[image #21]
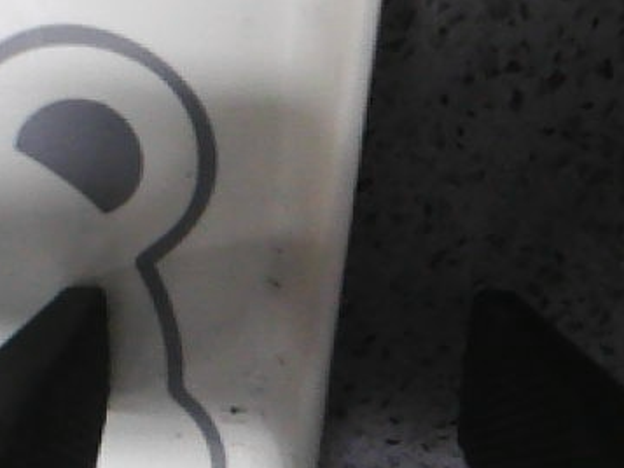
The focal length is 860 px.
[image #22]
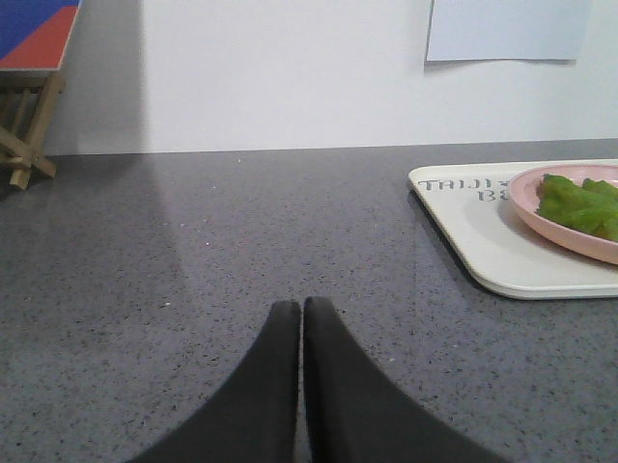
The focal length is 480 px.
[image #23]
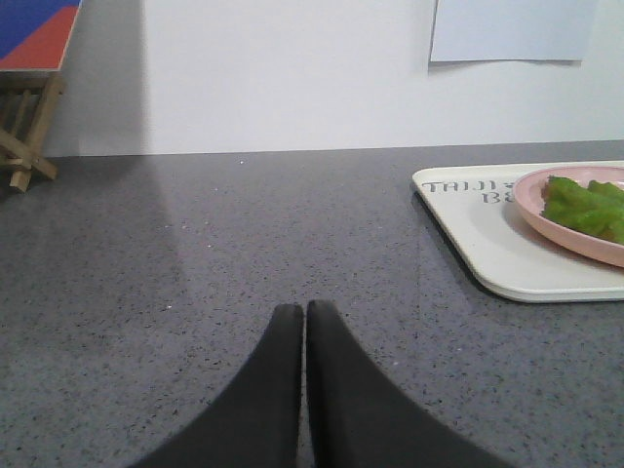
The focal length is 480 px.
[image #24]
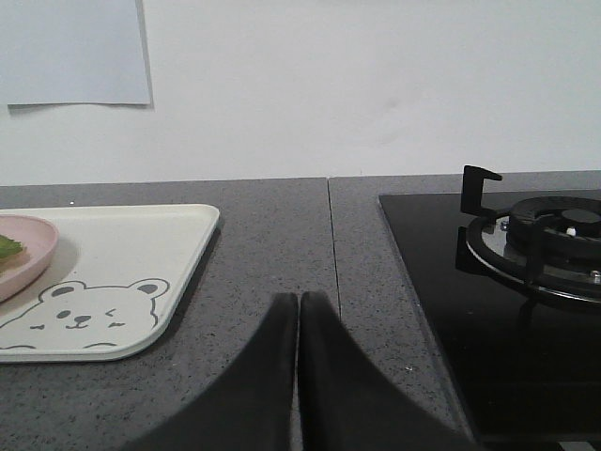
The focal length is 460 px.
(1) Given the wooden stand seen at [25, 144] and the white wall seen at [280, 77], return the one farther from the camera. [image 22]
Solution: The white wall.
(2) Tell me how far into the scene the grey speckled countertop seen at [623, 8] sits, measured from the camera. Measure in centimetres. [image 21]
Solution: Approx. 11.2 centimetres.
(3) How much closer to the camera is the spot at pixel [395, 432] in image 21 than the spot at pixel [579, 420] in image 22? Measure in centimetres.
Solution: 8.8 centimetres.
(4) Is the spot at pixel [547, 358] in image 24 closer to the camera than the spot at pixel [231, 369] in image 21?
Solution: No.
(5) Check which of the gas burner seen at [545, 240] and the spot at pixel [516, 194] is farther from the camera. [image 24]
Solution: The spot at pixel [516, 194].
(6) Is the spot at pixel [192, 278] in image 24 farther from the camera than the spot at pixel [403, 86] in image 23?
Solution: No.
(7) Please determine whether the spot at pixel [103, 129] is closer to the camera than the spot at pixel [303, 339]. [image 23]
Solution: No.
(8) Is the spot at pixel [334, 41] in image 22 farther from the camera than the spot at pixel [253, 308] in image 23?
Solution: Yes.
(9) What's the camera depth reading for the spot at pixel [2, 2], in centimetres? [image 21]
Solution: Approx. 10.7 centimetres.
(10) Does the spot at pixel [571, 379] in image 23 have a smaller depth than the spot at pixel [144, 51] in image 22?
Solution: Yes.
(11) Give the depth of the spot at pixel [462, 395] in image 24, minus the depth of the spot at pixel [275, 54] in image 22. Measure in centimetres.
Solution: -41.0 centimetres.
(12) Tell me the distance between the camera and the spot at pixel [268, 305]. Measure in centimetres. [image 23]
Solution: Approx. 33.1 centimetres.
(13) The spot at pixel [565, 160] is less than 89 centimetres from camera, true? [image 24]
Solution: Yes.
